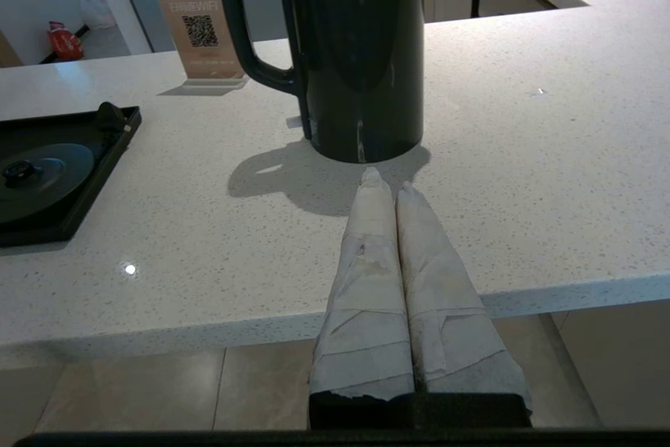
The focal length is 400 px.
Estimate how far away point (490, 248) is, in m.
0.349
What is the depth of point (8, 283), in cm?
35.5
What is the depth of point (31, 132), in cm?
53.4
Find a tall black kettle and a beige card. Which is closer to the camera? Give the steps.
Tall black kettle: at (353, 78), depth ≈ 37.9 cm
Beige card: at (190, 28), depth ≈ 56.8 cm
Comparison: 37.9 < 56.8
Answer: tall black kettle
